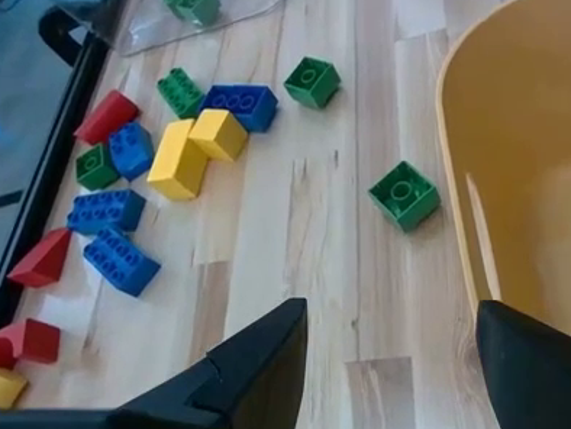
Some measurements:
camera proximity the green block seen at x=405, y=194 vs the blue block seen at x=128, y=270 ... the green block
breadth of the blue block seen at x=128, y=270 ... 3.1 centimetres
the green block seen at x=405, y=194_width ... 3.3 centimetres
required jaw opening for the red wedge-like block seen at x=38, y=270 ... 3.4 centimetres
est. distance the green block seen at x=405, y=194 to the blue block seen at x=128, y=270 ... 21.7 centimetres
